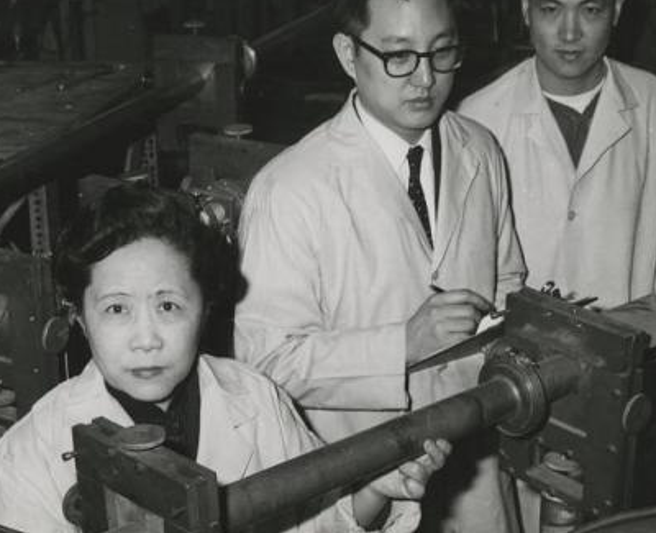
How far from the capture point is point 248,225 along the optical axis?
2087 millimetres

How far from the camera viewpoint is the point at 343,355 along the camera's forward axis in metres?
2.00

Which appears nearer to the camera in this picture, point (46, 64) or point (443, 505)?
point (443, 505)

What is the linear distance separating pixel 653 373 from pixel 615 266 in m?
1.14

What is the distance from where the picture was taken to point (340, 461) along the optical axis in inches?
51.3

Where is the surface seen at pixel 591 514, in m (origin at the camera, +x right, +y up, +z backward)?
(0.36, -0.33, -1.48)

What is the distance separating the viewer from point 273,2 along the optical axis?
984 cm

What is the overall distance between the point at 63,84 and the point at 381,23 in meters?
2.63

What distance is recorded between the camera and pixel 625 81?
2675 millimetres

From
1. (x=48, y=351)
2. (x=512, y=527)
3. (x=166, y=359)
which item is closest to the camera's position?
(x=166, y=359)

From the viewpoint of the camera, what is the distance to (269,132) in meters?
6.52

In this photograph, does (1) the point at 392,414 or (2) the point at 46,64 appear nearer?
(1) the point at 392,414

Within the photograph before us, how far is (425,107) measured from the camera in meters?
2.07

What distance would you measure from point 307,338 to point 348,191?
298 millimetres

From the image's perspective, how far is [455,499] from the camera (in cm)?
230

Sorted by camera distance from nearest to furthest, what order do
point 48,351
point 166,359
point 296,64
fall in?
point 166,359 < point 48,351 < point 296,64

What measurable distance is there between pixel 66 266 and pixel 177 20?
729cm

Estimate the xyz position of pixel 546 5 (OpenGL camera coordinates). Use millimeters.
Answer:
(492, 585, -2517)

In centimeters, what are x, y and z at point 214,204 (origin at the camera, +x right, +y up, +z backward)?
(-26, 14, -251)

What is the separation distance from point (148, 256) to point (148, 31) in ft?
24.6

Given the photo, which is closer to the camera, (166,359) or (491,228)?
(166,359)

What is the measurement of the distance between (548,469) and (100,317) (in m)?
0.69

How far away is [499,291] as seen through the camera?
2397 millimetres
